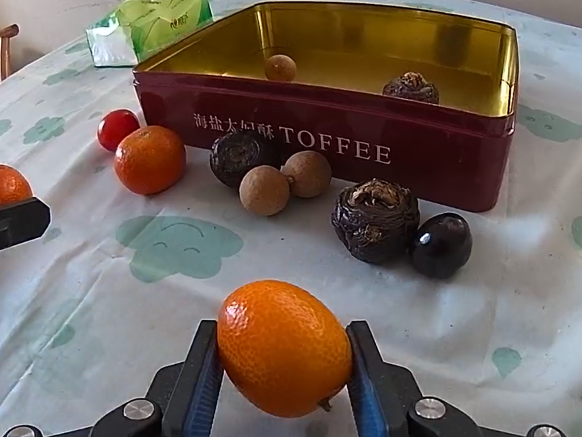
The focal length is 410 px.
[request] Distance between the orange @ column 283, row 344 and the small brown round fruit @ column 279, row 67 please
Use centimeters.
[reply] 24.3 centimetres
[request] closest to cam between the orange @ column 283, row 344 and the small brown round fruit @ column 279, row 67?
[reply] the orange
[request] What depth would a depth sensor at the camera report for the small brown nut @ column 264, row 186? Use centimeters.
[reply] 18.5 centimetres
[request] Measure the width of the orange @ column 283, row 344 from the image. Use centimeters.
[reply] 3.1 centimetres
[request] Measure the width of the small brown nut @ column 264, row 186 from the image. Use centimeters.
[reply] 2.3 centimetres
